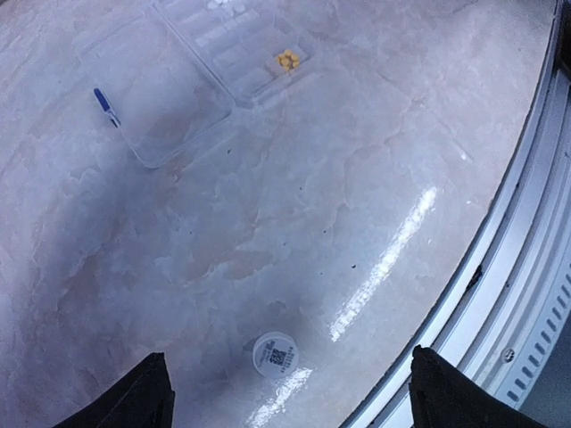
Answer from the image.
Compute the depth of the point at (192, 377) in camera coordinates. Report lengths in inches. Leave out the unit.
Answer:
6.4
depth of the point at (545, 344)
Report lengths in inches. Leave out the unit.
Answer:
7.0
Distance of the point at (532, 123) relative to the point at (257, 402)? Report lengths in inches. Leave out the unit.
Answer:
12.0
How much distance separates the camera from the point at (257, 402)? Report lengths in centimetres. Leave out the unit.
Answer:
16.4
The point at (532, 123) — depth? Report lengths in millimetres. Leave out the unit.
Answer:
211
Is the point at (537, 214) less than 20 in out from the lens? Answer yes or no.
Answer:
yes
